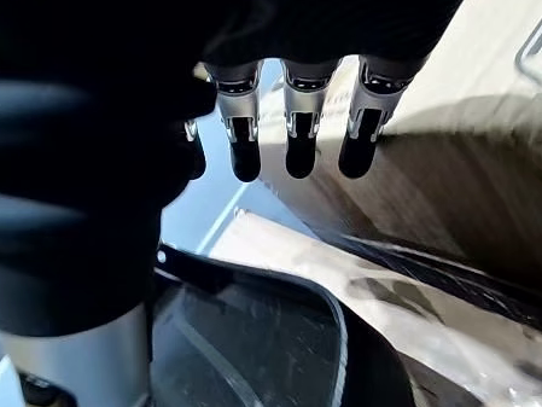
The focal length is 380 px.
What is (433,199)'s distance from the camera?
19.3 cm

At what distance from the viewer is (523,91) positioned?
131 mm

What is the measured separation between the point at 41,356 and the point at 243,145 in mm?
109

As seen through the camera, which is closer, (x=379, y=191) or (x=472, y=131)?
(x=472, y=131)

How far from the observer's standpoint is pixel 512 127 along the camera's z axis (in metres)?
0.129

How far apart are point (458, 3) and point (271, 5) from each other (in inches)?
1.53

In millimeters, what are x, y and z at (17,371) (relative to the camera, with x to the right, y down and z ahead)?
(-58, 39, 87)

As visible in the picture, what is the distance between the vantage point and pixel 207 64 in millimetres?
117

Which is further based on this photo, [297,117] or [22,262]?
[297,117]

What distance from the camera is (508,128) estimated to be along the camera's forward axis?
0.424 ft

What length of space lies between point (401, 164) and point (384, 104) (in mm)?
68

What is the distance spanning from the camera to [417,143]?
0.550ft

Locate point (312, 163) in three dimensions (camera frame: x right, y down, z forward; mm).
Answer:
(18, -18, 171)

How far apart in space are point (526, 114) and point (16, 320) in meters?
0.152

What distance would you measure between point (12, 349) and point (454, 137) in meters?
0.155

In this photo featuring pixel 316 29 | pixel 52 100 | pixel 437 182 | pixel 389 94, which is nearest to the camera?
pixel 52 100

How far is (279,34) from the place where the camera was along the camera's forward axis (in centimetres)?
8.0

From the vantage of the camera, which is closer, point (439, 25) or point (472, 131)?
point (439, 25)

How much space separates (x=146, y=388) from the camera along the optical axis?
10.6 cm

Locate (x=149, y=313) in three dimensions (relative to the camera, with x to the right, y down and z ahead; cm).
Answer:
(-3.0, 2.7, 9.2)

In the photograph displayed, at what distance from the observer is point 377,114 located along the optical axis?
0.133 meters

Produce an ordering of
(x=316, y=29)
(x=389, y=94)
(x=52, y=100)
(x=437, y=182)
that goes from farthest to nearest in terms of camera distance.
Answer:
(x=437, y=182), (x=389, y=94), (x=316, y=29), (x=52, y=100)
